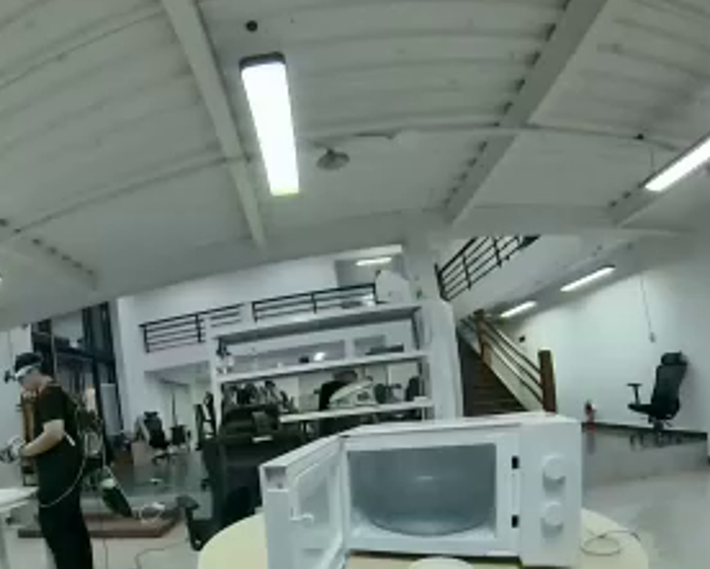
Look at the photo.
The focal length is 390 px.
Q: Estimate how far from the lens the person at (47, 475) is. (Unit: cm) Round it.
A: It's about 152 cm away.
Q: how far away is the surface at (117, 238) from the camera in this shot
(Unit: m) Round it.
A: Depth: 3.38 m.
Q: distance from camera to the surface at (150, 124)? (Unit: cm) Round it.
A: Approximately 231 cm.
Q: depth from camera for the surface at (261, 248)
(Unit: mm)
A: 4204 mm or so.
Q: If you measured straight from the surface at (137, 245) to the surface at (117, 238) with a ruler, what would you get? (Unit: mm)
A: I get 287 mm.
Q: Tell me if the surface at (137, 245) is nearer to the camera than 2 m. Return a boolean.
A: False
